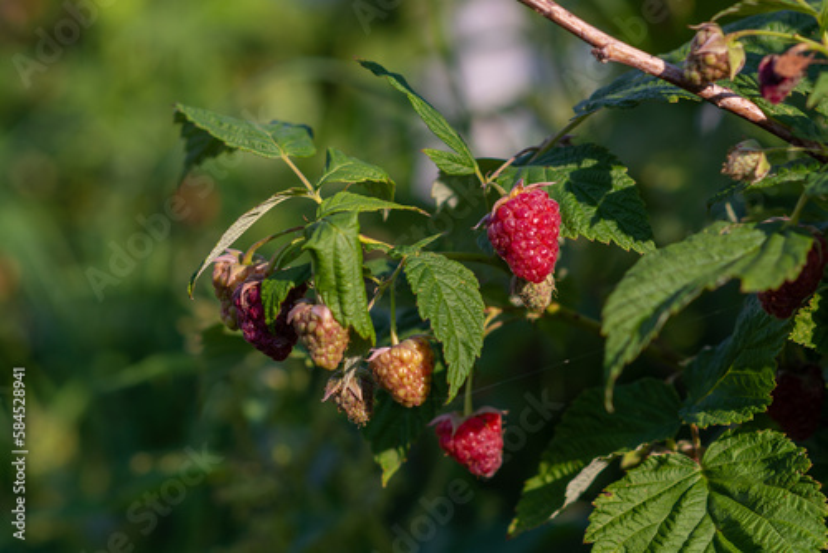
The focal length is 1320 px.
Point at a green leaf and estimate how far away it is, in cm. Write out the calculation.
Position in the image: (694, 277)
Edges: (601, 330), (800, 229)
Span in pixels = sqrt((800 - 601)**2 + (330 - 229)**2) = 223 px
Actual span ~ 4.3 cm
Depth = focal length * actual span / span in pixels = 1320 * 4.3 / 223 = 25.5 cm
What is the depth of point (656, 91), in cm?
30.3
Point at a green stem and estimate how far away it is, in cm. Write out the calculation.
Position in the image: (474, 259)
Edges: (438, 252), (505, 265)
Span in pixels = sqrt((505 - 438)**2 + (265 - 252)**2) = 68 px
Actual span ~ 1.7 cm
Depth = focal length * actual span / span in pixels = 1320 * 1.7 / 68 = 33.0 cm
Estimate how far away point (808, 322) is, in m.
0.298
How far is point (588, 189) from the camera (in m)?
0.313
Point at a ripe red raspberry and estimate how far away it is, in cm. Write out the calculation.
Position in the image: (525, 232)
Edges: (519, 182), (535, 282)
Span in pixels = sqrt((535 - 519)**2 + (282 - 182)**2) = 101 px
Actual span ~ 2.3 cm
Depth = focal length * actual span / span in pixels = 1320 * 2.3 / 101 = 30.1 cm
